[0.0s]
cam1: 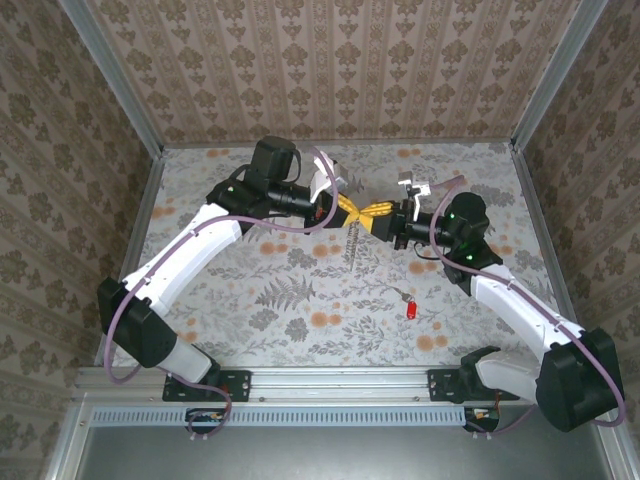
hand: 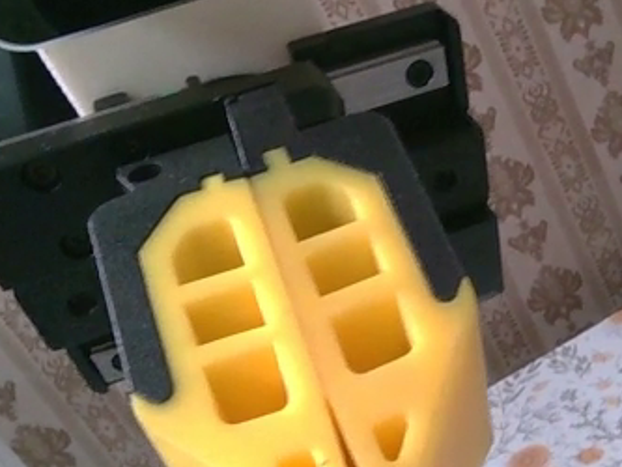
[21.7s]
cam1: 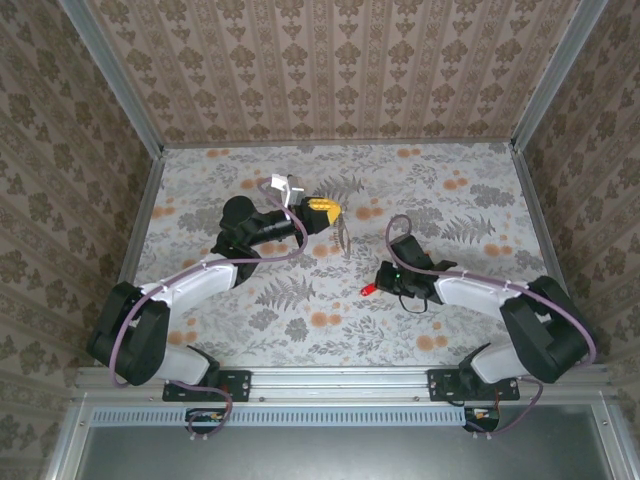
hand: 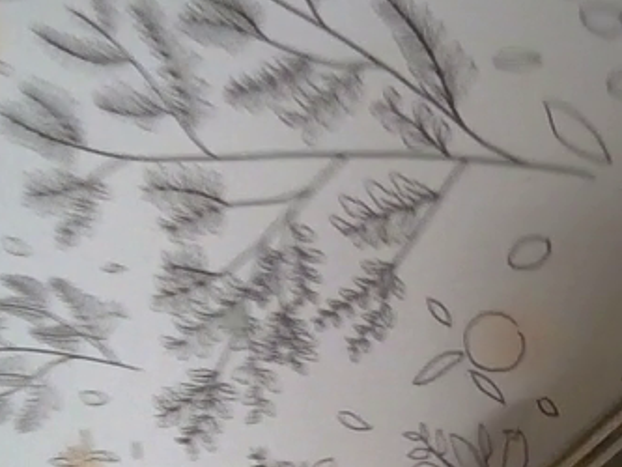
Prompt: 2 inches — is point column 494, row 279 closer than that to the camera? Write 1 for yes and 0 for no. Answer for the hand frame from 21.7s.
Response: 0

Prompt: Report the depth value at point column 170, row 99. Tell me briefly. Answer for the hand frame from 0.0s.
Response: Maybe 5.5 inches.

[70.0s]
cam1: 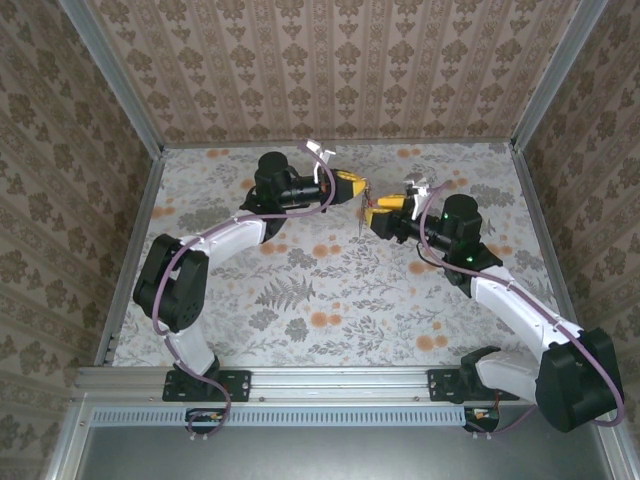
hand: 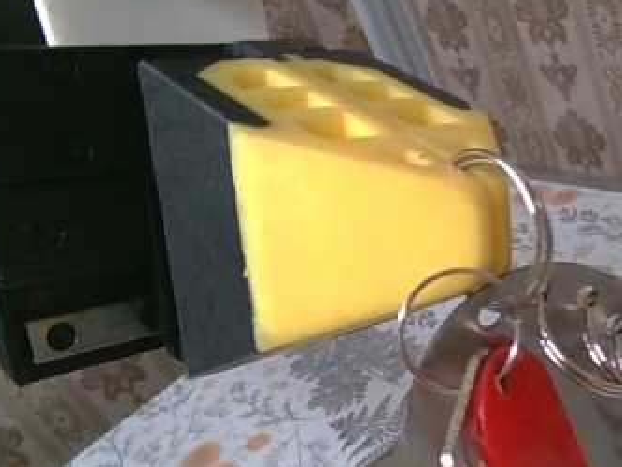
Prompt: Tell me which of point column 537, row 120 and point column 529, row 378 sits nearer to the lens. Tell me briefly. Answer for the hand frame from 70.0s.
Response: Point column 529, row 378 is nearer.

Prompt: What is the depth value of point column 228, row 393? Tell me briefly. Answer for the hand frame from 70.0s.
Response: 26.5 inches.

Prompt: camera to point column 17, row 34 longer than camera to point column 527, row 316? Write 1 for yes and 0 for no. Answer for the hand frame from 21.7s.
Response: 1

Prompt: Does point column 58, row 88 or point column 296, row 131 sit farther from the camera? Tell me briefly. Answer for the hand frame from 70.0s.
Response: I'd go with point column 58, row 88.

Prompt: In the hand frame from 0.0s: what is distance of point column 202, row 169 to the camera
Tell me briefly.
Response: Roughly 5.1 inches.

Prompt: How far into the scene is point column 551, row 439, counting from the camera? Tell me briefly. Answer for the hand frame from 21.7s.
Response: Its depth is about 3.8 inches.

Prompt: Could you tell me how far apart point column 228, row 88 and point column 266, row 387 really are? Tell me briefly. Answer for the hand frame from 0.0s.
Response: Roughly 2.3 inches.

